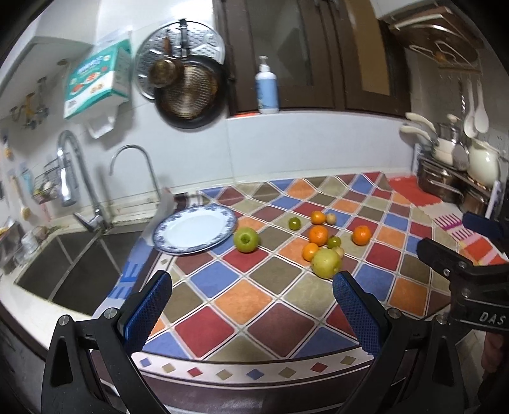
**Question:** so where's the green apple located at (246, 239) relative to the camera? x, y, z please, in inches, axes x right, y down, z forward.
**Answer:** (-0.4, 1.6, 13.9)

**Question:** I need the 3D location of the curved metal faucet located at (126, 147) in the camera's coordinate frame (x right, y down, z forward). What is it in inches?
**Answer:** (-16.4, -9.0, 20.5)

